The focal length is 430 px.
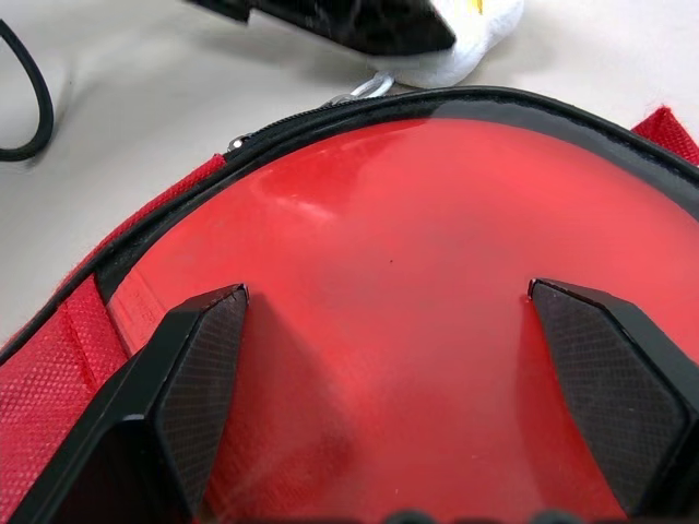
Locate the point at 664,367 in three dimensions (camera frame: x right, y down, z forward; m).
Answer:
(0.046, 0.015, 0.062)

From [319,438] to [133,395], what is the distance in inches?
1.63

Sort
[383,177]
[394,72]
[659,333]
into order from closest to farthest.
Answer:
[659,333] < [383,177] < [394,72]

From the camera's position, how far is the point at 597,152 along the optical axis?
0.129 m

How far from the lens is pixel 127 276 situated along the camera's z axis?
0.108m

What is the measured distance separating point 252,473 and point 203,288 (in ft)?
0.146

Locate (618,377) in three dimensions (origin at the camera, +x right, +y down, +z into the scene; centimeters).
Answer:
(4.5, 1.9, 7.0)

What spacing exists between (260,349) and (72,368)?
40mm

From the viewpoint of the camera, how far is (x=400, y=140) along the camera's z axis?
0.131 meters

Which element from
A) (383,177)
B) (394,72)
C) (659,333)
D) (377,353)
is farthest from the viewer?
(394,72)

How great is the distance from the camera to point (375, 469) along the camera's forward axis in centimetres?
8.5

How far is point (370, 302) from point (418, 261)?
1.7cm

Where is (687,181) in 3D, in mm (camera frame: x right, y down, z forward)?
(99, -23, 122)

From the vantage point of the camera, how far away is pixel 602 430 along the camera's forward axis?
73mm

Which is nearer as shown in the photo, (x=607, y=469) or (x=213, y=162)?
(x=607, y=469)

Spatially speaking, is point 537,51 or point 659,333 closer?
point 659,333

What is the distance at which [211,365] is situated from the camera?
0.257 ft

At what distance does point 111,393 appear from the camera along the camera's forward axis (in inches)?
2.41

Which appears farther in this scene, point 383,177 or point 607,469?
point 383,177

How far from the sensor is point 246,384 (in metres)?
0.094

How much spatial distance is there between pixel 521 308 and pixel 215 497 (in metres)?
0.078

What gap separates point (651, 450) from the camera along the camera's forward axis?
0.062m

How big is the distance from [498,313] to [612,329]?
0.106 feet
